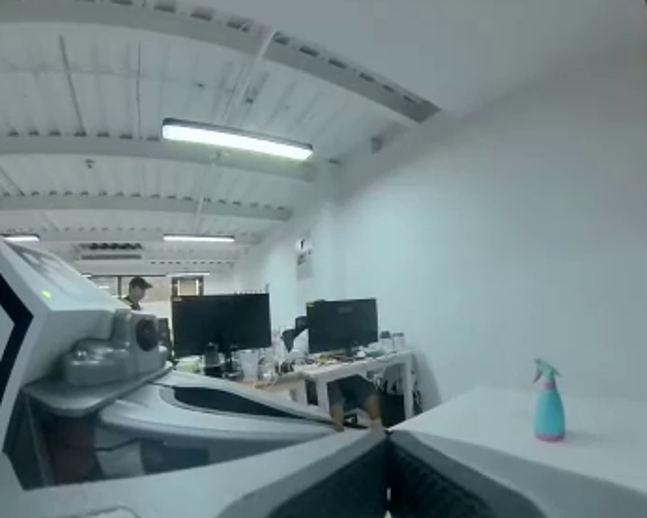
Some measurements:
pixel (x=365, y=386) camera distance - 7 feet
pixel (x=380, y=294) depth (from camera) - 8 feet
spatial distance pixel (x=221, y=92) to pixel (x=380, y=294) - 7 feet
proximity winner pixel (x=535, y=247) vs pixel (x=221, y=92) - pixel (x=535, y=247)
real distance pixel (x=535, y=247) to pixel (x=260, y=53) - 6 feet
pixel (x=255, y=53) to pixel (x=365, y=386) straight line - 8 feet
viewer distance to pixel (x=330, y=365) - 6 feet
